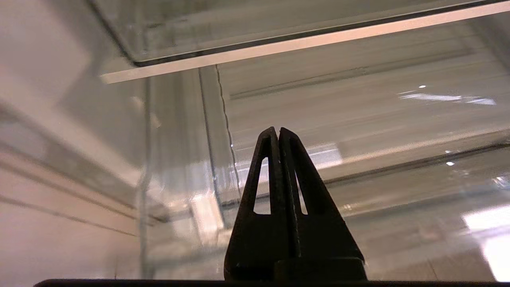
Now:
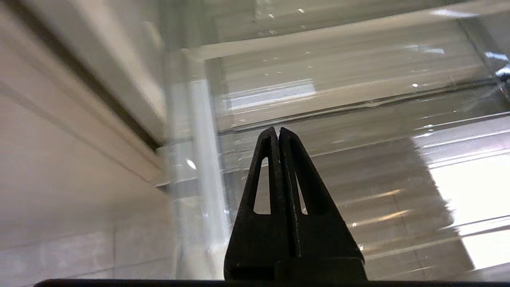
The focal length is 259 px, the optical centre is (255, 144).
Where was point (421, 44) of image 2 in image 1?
[465, 96]
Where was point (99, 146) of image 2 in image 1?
[82, 219]
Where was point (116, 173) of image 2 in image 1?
[106, 237]
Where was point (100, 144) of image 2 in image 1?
[83, 217]
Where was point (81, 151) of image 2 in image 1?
[62, 224]
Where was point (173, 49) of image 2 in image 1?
[166, 127]
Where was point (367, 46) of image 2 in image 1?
[403, 103]
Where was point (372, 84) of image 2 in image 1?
[407, 145]
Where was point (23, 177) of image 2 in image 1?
out of view
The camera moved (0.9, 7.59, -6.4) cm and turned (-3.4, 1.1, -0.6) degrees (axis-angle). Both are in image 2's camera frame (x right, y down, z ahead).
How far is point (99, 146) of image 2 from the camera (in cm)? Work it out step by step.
In image 1: (82, 219)
Lens distortion: small
Corrected for the turn = (82, 219) rotated by (3.4, -1.1, 0.6) degrees = (77, 202)
Parallax in y = 202 - 146 = 56 px
Pixels from centre = 202 - 144 = 58 px
Depth = (focal length × move down - pixels from centre × move ahead) / parallax = (259 × 7.59 - 58 × (-6.4)) / 56 = (1965.81 - (-371.2)) / 56 = 2337.01 / 56 = 41.7 cm
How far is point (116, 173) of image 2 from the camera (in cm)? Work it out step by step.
In image 1: (106, 237)
Lens distortion: small
Corrected for the turn = (106, 237) rotated by (3.4, -1.1, 0.6) degrees = (101, 219)
Parallax in y = 219 - 173 = 46 px
Pixels from centre = 219 - 144 = 75 px
Depth = (focal length × move down - pixels from centre × move ahead) / parallax = (259 × 7.59 - 75 × (-6.4)) / 46 = (1965.81 - (-480)) / 46 = 2445.81 / 46 = 53.2 cm
